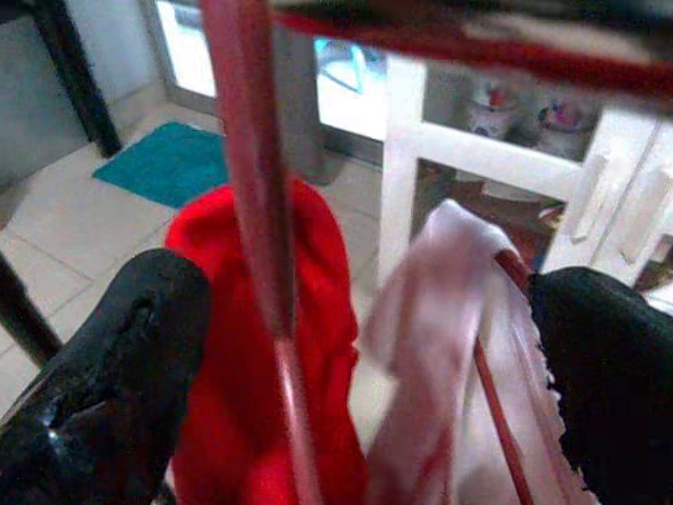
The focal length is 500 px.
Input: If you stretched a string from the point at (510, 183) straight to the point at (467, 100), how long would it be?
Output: I'd say 18.5 cm.
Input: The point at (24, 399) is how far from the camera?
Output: Approximately 6.1 cm.
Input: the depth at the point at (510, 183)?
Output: 71.4 cm.
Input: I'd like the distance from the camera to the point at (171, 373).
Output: 7.6 cm.
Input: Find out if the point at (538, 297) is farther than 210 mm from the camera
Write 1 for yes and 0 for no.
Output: 0
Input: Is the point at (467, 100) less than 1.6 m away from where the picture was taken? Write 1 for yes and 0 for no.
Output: 1
